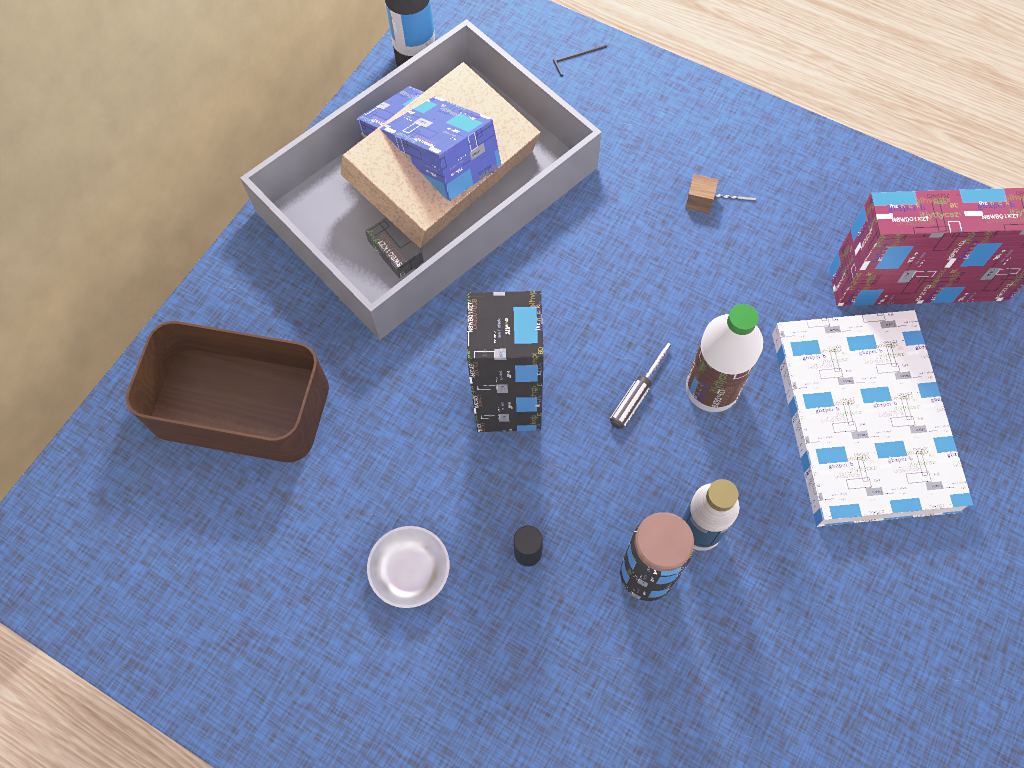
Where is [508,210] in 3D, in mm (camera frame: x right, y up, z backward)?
(-4, 216, -1187)

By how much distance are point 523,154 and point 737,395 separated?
43.2cm

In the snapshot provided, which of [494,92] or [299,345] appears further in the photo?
[494,92]

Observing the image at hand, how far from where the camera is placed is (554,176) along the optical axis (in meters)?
1.212

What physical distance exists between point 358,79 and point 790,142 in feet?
1.995

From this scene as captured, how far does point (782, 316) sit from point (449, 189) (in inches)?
17.43

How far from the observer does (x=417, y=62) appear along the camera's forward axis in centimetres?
127.5

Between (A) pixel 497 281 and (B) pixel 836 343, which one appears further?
(A) pixel 497 281

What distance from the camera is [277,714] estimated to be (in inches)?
39.75

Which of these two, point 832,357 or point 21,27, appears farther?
point 832,357

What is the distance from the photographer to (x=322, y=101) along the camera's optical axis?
1.593m

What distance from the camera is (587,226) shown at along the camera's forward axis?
1249 millimetres

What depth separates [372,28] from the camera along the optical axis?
64.01 inches

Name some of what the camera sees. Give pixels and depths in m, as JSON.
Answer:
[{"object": "box", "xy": [394, 247], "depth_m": 1.206}, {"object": "block", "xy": [701, 193], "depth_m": 1.228}]

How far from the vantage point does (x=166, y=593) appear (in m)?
1.063

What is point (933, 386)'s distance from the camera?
111.8 cm

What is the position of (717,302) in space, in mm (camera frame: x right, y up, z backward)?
(258, 103, -1201)

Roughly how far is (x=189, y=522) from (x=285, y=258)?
35.9 centimetres
